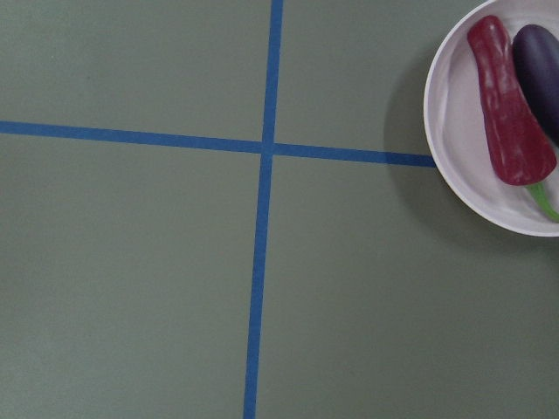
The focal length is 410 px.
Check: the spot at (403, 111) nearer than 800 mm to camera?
Yep.

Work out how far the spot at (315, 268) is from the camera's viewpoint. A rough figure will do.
340 mm.

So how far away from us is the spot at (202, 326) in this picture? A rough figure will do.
336 mm.

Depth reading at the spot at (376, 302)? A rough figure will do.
341 mm.

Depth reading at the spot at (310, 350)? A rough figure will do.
339 mm.

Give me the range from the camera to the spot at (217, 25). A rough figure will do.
340 mm.

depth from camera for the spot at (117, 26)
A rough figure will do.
337 mm.

